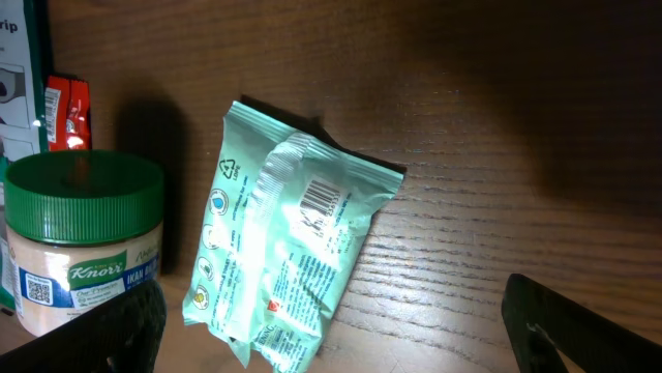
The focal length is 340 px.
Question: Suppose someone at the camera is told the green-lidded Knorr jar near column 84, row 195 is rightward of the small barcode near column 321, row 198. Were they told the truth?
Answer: No

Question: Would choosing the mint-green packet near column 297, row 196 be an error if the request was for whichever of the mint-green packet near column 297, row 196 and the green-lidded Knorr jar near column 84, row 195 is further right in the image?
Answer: No

